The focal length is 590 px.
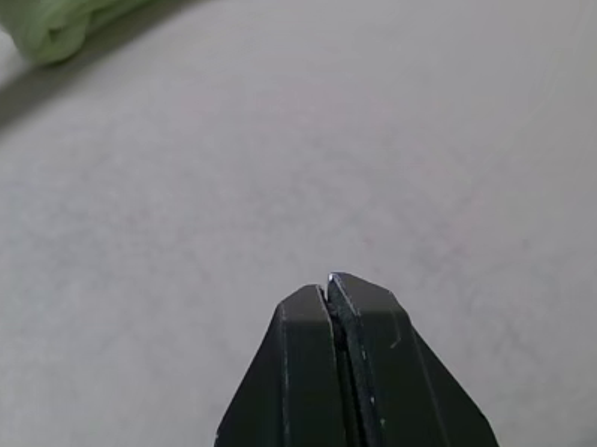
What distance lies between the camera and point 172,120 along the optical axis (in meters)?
0.309

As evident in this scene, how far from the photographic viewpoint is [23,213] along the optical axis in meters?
0.284

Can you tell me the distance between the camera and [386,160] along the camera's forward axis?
0.241m

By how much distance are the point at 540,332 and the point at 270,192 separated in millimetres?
122

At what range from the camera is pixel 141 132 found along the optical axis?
0.309 metres

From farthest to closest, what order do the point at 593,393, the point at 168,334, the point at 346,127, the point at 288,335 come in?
the point at 346,127 → the point at 168,334 → the point at 593,393 → the point at 288,335

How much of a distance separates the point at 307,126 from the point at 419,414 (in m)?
0.220

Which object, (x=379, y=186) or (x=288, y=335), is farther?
(x=379, y=186)

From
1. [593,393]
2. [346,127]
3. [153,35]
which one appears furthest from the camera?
[153,35]

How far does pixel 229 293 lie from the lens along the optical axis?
0.209m

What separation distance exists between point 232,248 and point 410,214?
0.223 ft

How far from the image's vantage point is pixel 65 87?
0.373 metres

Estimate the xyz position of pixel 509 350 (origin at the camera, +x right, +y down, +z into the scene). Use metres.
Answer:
(0.058, 0.035, 0.162)

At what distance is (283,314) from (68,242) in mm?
204

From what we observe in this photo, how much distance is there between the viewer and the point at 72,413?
190mm

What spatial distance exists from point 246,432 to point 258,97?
254mm

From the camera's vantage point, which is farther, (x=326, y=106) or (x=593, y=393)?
(x=326, y=106)

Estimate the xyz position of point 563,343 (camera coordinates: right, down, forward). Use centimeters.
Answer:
(7.2, 3.3, 16.0)

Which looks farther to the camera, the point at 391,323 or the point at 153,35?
the point at 153,35

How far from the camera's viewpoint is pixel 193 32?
379 millimetres

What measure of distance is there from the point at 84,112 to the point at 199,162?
0.353 ft

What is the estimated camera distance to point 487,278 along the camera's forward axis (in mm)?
184

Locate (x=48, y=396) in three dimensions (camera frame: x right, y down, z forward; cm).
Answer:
(-8.7, 6.1, 19.8)
